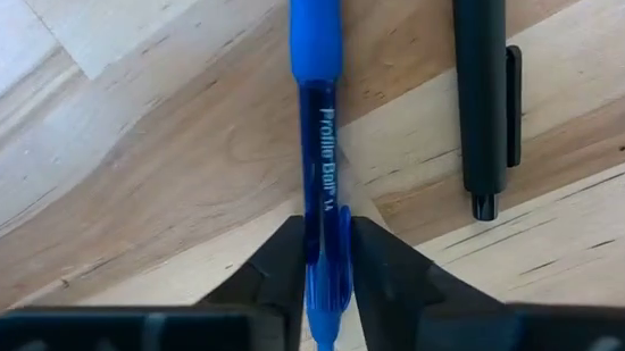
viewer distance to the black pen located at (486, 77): 80 millimetres
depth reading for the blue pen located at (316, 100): 83 millimetres
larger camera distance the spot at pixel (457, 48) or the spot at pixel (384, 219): the spot at pixel (384, 219)
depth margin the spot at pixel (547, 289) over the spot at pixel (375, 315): 29 millimetres
